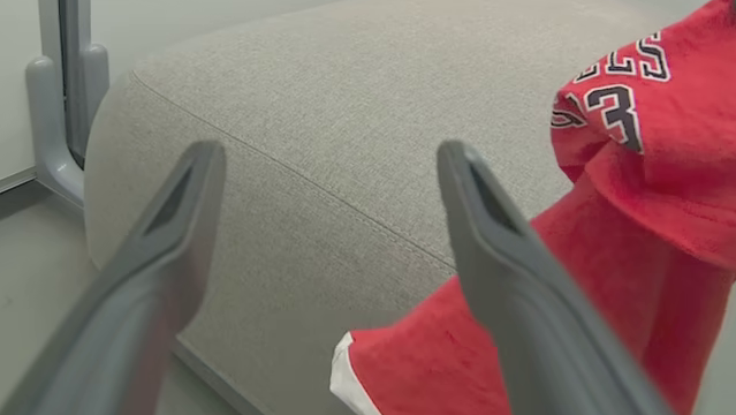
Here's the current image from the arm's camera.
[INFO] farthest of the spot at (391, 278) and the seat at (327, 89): The seat at (327, 89)
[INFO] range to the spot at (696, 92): 19 centimeters
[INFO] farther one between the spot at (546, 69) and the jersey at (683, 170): The spot at (546, 69)
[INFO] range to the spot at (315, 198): 41 centimeters
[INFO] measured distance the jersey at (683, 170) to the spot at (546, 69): 44 centimeters
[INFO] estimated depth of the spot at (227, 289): 47 centimeters
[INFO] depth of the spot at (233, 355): 50 centimeters
